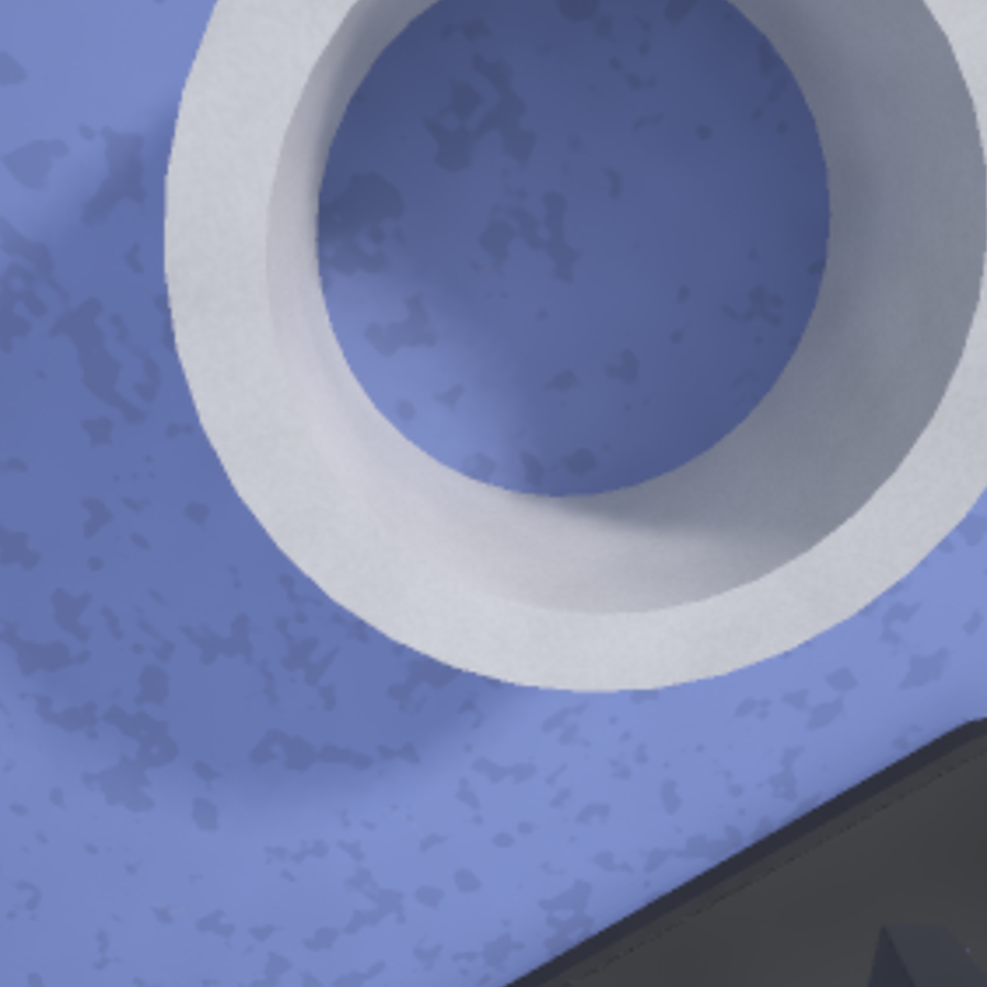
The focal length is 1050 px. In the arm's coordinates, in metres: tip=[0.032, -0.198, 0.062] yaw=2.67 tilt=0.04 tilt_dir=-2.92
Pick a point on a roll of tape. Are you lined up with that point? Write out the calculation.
Roll of tape: at (897, 113)
Going straight down, the gripper lands at: (416, 597)
Offset right in the picture: about 0.058 m
Offset up in the picture: about 0.073 m
Picture right, in the arm's axes = (cos(yaw), sin(yaw)) = (cos(2.67), sin(2.67)) = (-0.891, 0.454)
Picture up, in the arm's axes = (-sin(yaw), cos(yaw)) = (-0.454, -0.891)
Move = offset right * picture right + offset up * picture up = 0.058 * (-0.891, 0.454) + 0.073 * (-0.454, -0.891) = (-0.085, -0.039) m
Goal = tip + move = (0.032, -0.198) + (-0.085, -0.039) = (-0.053, -0.237) m
Distance to move = sqrt((-0.085)^2 + (-0.039)^2) = 0.094 m
Lined up (within 0.02 m)? 0.094 >= 0.02, so no
